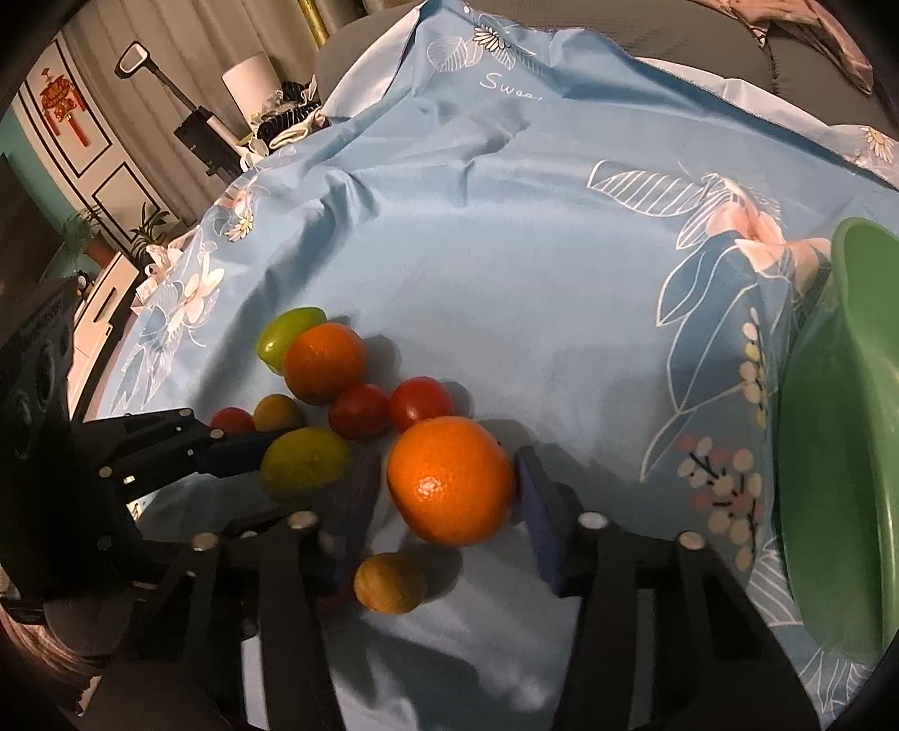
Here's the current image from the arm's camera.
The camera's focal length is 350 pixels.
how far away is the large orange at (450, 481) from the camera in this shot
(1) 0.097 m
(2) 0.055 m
(1)

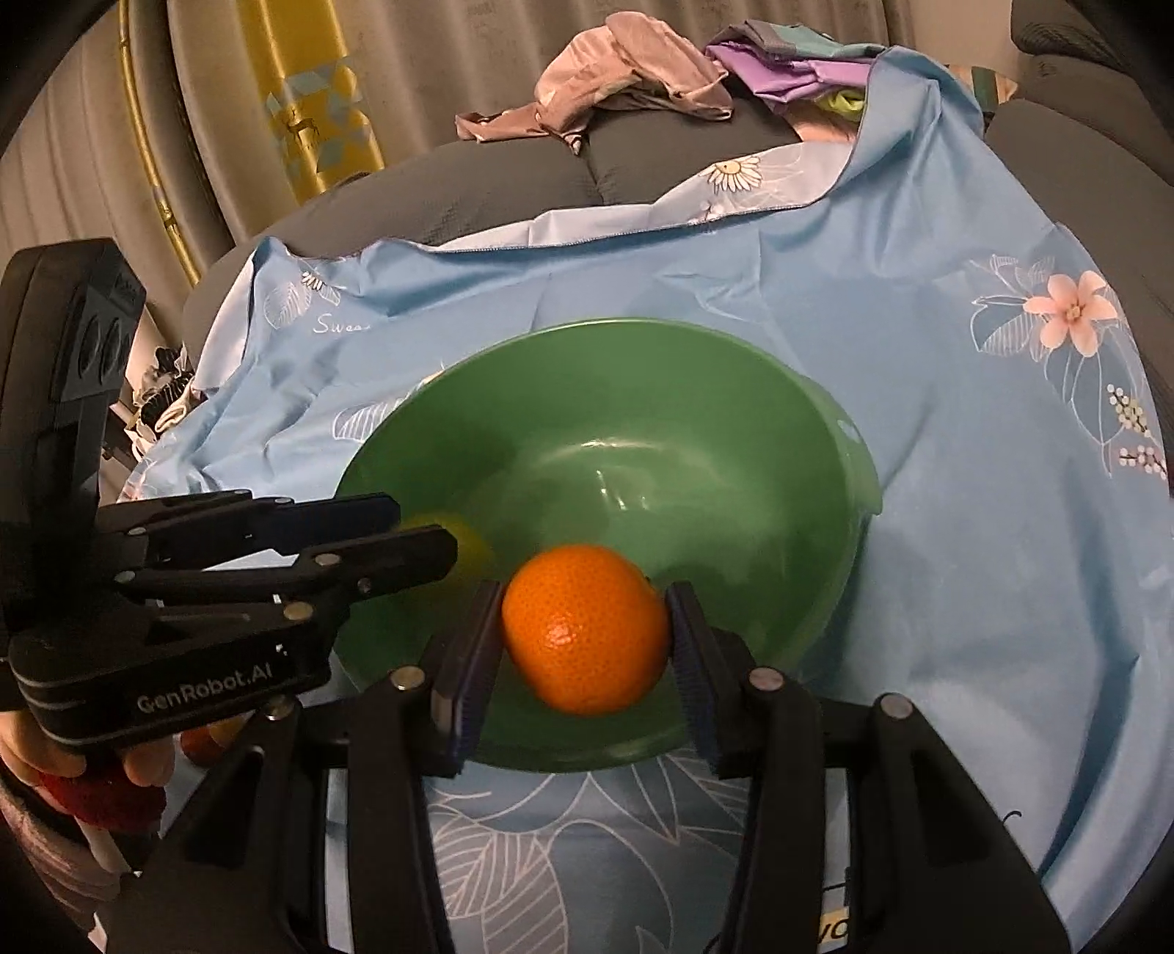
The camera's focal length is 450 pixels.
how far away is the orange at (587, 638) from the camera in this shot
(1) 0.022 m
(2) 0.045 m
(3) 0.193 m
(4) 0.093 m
(4)

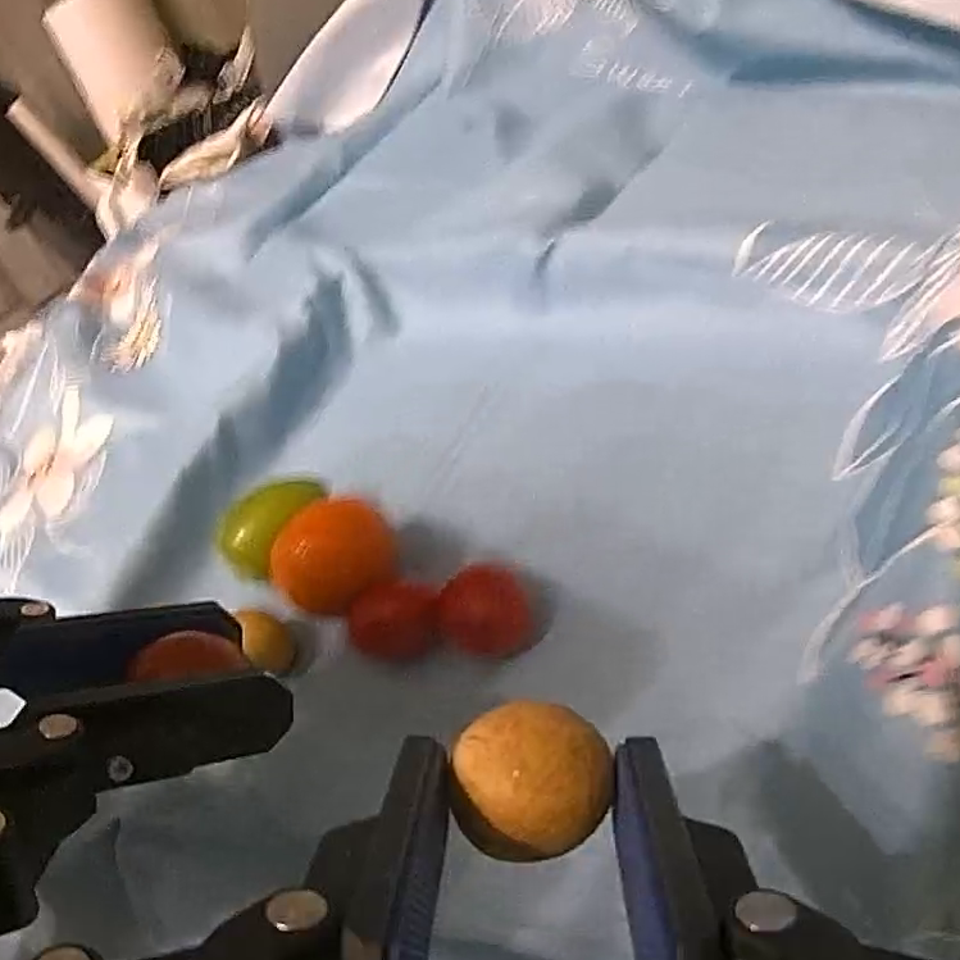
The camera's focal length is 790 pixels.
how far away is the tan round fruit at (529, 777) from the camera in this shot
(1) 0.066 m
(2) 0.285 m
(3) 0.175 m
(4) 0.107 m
(4)

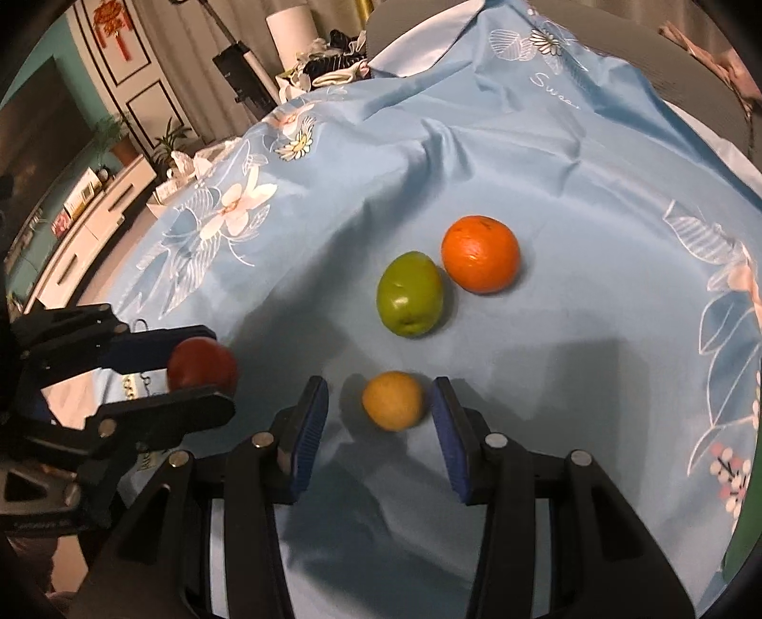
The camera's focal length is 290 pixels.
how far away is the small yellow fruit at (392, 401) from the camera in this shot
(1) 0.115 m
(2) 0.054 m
(1)

